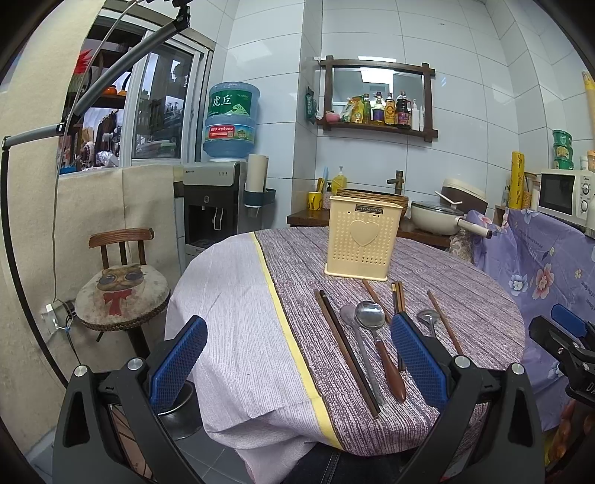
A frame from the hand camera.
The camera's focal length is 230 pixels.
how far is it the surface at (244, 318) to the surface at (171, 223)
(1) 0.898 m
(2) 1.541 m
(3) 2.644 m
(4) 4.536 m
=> (1)
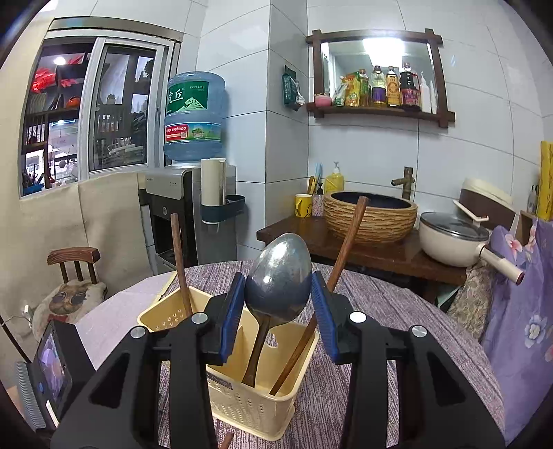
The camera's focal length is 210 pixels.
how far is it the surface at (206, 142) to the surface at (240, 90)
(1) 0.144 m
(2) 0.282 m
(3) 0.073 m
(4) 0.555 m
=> (2)
